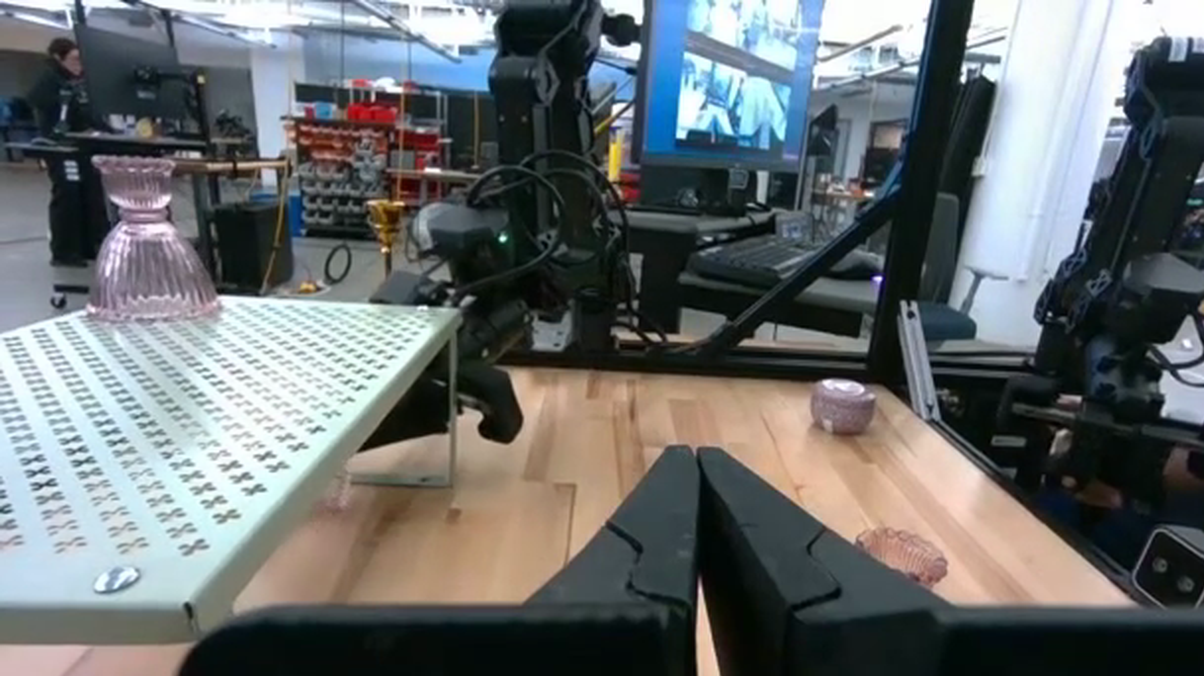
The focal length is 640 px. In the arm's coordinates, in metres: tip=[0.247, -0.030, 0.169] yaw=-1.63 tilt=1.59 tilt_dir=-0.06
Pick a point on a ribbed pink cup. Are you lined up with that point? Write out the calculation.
Ribbed pink cup: pixel (151, 285)
Spot straight below the gripper: below the picture
Gap right in the picture ≈ -0.265 m
Gap up in the picture ≈ 0.230 m
Picture right, in the arm's axes = (cos(yaw), sin(yaw)) = (cos(-1.63), sin(-1.63)) = (-0.059, -0.998)
Picture up, in the arm's axes = (-sin(yaw), cos(yaw)) = (0.998, -0.059)
Move = gap right × picture right + gap up × picture up = -0.265 × (-0.059, -0.998) + 0.230 × (0.998, -0.059) = (0.245, 0.251) m
Target = tip + move = (0.247, -0.030) + (0.245, 0.251) = (0.492, 0.221) m
Distance to move = √(0.245² + 0.251²) = 0.351 m
Lined up (within 0.02 m)? 0.351 ≥ 0.02, so no
